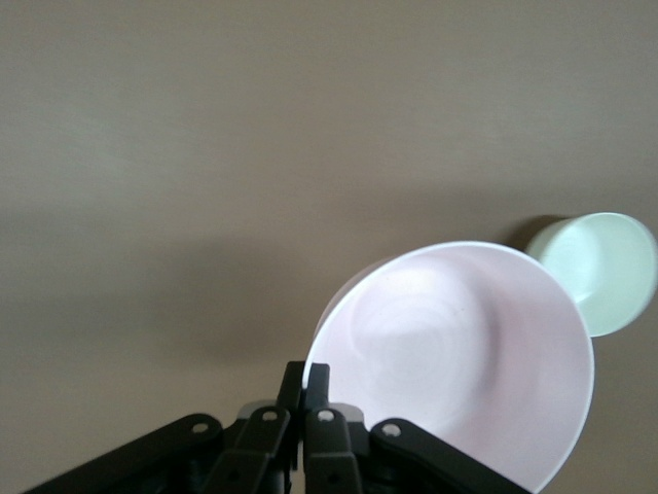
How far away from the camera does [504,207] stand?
38.3cm

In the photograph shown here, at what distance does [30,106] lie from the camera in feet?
1.07

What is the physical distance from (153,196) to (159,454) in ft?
0.95

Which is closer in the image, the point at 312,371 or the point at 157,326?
the point at 312,371

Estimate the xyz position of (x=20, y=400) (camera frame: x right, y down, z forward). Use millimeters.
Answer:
(-290, 139, 368)

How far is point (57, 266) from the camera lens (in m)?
0.35

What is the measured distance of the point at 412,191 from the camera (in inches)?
14.62

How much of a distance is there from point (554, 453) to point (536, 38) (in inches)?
13.92

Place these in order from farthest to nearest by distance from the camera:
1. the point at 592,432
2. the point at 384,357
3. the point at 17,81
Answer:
1. the point at 592,432
2. the point at 17,81
3. the point at 384,357

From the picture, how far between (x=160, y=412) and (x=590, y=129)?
494 millimetres

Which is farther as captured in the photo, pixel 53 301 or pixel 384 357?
pixel 53 301

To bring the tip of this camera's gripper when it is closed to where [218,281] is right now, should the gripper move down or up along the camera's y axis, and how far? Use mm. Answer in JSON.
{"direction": "up", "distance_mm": 35}

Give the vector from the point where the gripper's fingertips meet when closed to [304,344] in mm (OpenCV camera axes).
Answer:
(-16, 27, 221)

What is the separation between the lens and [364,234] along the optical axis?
373mm

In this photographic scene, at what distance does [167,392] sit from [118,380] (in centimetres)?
4.6

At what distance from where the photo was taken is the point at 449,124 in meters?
0.36

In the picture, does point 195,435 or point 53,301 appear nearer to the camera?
point 195,435

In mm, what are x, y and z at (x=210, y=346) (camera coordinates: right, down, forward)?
(-116, 90, 377)

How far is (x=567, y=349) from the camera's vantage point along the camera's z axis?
0.16 meters

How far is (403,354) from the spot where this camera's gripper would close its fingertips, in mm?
50

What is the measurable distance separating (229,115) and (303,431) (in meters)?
0.29

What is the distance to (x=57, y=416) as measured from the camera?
0.37 m

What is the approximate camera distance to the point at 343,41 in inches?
13.49

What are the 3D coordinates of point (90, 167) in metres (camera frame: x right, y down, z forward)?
(-0.207, -0.072, 0.339)

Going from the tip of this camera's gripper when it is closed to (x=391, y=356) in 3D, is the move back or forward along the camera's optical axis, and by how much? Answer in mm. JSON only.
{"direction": "forward", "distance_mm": 21}

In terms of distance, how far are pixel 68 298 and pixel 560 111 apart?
1.593 ft

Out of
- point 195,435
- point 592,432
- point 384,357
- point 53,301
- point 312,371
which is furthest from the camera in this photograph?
point 592,432
